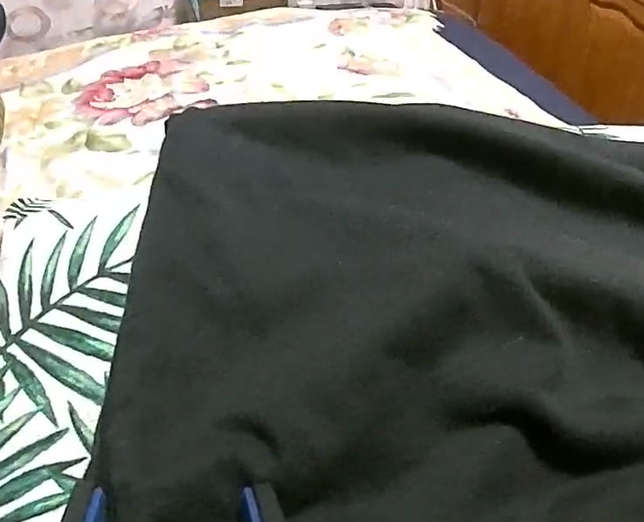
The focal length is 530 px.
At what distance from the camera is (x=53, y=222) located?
19.7cm

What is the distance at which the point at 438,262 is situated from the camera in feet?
0.49

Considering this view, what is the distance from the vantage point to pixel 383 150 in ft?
0.67

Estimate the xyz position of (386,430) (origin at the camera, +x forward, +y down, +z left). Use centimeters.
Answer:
(12.4, 4.0, -1.7)

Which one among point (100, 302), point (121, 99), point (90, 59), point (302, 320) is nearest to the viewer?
point (302, 320)

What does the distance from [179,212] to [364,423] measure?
8.9cm

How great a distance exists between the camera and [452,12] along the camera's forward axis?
200.3cm

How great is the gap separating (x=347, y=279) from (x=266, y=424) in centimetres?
4.9

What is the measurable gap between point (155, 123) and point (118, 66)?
300 mm

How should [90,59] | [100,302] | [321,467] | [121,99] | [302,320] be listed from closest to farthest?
[321,467] < [302,320] < [100,302] < [121,99] < [90,59]

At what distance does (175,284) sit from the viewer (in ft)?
0.49

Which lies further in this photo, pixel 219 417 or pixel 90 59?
pixel 90 59

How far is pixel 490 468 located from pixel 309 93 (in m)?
0.85

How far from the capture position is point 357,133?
204 mm

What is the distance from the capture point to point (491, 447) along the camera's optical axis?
126 mm

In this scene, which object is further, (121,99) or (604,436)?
(121,99)

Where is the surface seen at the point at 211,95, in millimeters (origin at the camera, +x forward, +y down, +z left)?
(893, -294, 177)

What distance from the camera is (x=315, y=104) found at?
21.2cm

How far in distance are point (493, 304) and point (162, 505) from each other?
10.1 cm

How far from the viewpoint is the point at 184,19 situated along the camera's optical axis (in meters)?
1.69

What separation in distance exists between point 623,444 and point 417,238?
3.33 inches

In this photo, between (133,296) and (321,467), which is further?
(133,296)

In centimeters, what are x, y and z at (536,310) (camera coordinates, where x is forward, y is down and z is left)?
(14.4, 1.1, -6.2)
